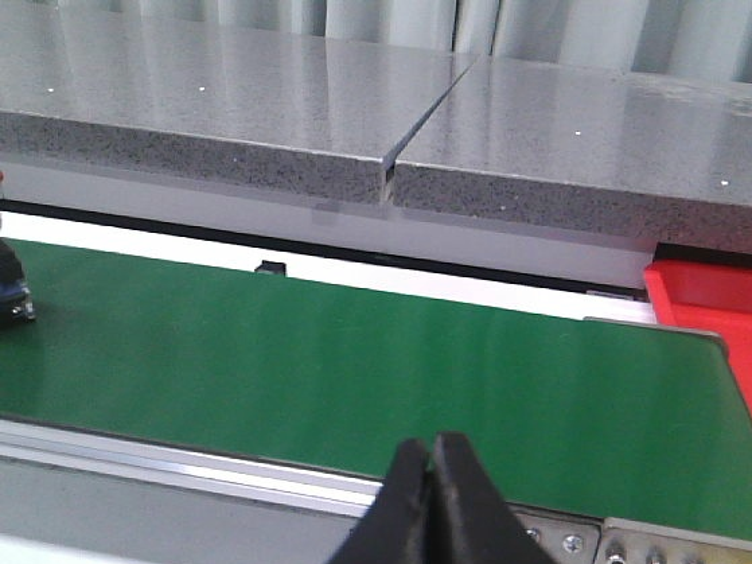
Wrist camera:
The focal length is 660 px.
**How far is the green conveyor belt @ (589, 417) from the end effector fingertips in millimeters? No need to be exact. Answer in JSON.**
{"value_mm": 196}

